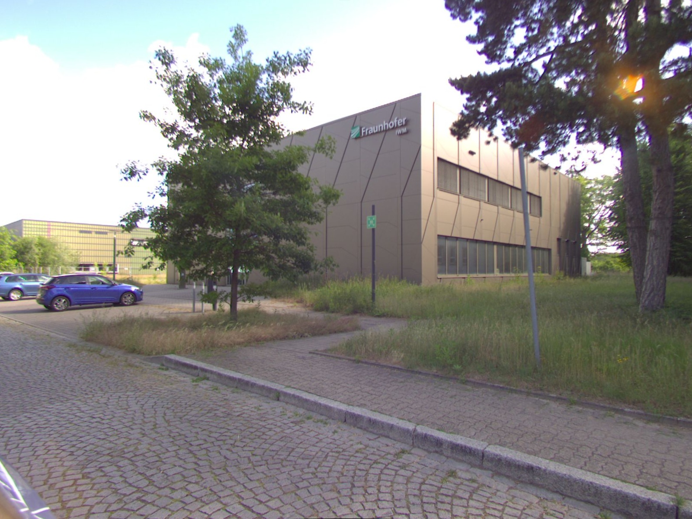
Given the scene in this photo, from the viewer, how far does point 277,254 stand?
10791mm

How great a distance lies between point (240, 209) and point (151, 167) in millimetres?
3748

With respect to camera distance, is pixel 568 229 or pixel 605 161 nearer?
pixel 605 161

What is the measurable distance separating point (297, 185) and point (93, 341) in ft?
18.9

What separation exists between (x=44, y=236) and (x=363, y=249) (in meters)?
77.5

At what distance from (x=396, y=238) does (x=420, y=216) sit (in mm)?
1742

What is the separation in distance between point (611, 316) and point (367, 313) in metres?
6.84

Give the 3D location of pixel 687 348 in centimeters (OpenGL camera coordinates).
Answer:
(473, -119, -596)

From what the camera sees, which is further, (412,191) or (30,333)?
(412,191)

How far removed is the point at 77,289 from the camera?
18.0 m

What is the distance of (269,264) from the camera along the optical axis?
10.5 meters

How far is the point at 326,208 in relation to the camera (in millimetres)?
10955

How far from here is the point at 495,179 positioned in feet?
92.3

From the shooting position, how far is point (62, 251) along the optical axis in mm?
67733

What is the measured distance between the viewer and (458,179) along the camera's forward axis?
81.0ft

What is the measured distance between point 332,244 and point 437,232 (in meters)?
6.30

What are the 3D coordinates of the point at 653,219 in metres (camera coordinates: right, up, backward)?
(7.81, 0.98, -10.90)

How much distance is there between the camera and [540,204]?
1375 inches

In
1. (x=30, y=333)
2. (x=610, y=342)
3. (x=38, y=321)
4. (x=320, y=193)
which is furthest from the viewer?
(x=38, y=321)

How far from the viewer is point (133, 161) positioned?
9289 millimetres

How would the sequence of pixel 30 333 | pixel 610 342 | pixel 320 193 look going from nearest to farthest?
pixel 610 342
pixel 320 193
pixel 30 333

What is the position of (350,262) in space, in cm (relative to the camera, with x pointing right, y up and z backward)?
(29, -17, -2443)

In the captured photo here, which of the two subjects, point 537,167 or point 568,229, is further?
point 568,229
